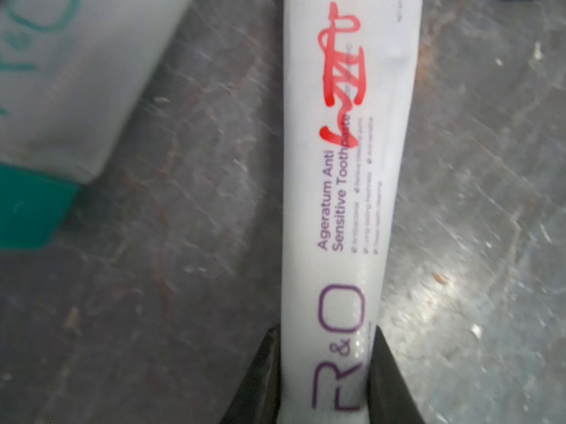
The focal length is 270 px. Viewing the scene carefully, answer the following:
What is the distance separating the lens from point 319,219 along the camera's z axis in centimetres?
7.4

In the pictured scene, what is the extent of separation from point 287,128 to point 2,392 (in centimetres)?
11.8

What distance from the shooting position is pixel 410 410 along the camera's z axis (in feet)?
0.202

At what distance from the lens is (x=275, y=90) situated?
10.1cm

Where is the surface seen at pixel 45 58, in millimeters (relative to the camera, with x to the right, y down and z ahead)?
(-62, -39, 80)

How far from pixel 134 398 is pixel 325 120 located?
0.105 metres

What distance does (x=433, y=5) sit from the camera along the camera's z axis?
0.325 ft

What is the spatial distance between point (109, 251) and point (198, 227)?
30mm

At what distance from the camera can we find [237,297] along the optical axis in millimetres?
102

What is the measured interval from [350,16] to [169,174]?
0.252 feet

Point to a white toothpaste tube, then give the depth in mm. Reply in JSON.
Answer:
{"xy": [351, 147], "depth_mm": 75}

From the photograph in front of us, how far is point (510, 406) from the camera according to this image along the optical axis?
10.1cm

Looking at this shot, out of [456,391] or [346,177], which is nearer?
[346,177]

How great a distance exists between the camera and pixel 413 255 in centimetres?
10.1

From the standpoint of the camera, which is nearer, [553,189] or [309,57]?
[309,57]

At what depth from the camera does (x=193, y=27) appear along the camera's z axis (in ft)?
0.331

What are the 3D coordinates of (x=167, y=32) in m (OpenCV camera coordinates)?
(-0.039, -0.058, 0.097)
